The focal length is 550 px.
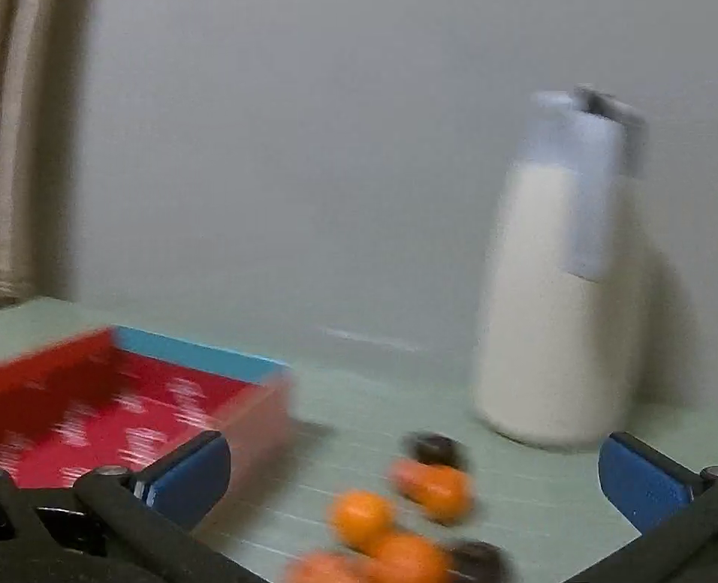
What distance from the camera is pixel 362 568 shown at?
225 millimetres

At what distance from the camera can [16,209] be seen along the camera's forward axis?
26.57 inches

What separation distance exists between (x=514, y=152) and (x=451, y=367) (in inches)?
9.04

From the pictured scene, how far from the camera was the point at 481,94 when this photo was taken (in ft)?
1.74

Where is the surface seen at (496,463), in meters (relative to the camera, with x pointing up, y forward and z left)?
(-0.123, 0.380, -0.096)

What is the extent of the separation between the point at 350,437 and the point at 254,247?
0.30 metres

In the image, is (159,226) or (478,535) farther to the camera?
(159,226)

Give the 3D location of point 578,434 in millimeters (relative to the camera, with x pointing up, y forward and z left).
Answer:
(-108, 391, -164)

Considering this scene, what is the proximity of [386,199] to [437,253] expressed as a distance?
0.08 metres

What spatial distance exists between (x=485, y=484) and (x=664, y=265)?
0.976 feet

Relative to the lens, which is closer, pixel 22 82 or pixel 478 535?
pixel 478 535

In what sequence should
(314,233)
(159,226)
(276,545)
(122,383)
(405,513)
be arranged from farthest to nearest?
(159,226), (314,233), (122,383), (405,513), (276,545)

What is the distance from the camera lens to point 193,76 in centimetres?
63.9

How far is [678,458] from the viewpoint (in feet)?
1.25

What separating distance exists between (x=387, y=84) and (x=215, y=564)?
0.56 meters

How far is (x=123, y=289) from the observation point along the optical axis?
2.363 feet

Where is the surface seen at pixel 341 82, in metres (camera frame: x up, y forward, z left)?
(0.225, 0.577, 0.022)

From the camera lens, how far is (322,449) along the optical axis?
390mm

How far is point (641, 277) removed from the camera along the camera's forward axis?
38.2 cm

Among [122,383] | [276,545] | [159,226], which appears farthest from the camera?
[159,226]

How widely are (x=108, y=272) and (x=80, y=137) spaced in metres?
0.20

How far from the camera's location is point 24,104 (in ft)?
2.13

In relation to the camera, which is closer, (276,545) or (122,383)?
(276,545)
